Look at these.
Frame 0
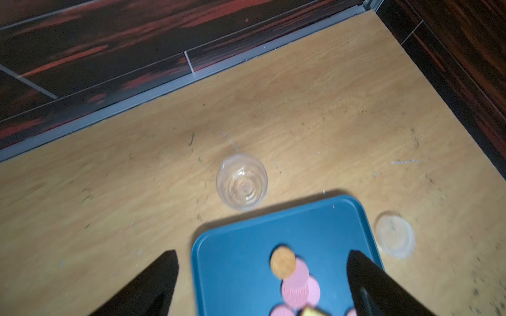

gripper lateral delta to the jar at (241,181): left by 31 millimeters
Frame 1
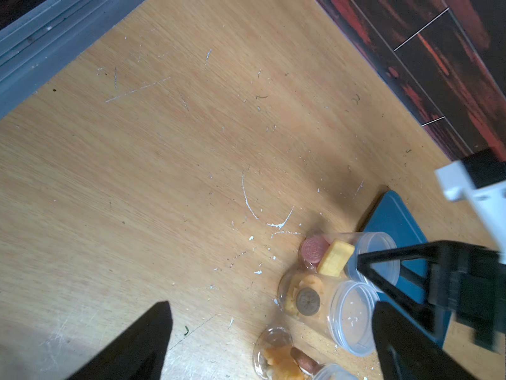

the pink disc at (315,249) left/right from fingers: right by 70 millimeters
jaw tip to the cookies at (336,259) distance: 214 millimeters
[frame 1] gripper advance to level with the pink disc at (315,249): 185 millimeters
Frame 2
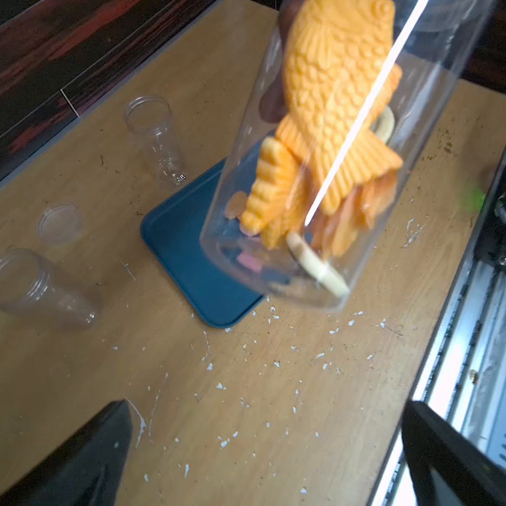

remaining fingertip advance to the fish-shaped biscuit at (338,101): 32 millimeters
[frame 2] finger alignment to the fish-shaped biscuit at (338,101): right by 23 millimeters, up by 88 millimeters
